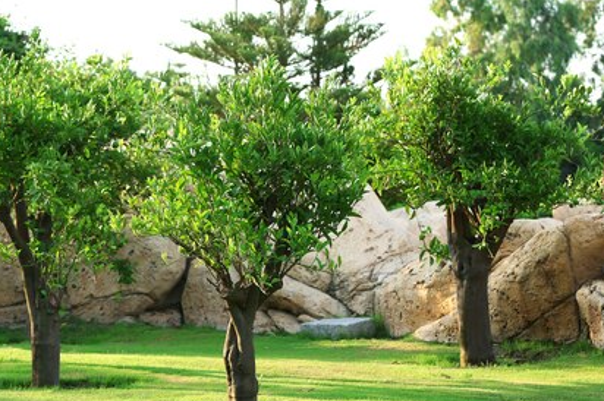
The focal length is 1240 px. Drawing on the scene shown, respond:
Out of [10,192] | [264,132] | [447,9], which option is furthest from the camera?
[447,9]

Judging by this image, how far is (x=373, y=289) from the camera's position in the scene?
22.8 meters

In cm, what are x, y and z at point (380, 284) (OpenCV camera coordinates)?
(142, 153, 2266)

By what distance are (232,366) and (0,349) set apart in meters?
8.93

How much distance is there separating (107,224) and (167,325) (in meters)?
9.95

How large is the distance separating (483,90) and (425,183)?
1.48m

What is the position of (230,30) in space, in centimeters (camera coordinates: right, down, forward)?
(-227, -546, 3972)

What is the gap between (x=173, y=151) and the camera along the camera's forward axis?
11.2m

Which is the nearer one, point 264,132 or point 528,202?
point 264,132

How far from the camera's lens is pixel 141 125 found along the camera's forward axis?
13.8m

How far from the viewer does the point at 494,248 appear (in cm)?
1718

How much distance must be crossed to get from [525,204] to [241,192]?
6.08 meters

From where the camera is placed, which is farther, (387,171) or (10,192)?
(387,171)

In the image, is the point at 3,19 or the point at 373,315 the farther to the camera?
the point at 3,19

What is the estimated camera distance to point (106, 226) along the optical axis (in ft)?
44.9

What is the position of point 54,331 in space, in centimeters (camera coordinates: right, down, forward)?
(-281, 149, 1399)

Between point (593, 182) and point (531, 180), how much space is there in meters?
0.87

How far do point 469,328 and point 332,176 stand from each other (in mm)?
6599

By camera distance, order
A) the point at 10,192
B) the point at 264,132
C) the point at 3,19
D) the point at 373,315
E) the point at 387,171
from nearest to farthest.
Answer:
1. the point at 264,132
2. the point at 10,192
3. the point at 387,171
4. the point at 373,315
5. the point at 3,19

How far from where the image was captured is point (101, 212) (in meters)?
13.2

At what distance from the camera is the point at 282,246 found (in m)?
11.1

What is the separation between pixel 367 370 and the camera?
51.7ft

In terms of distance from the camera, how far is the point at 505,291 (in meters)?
19.0
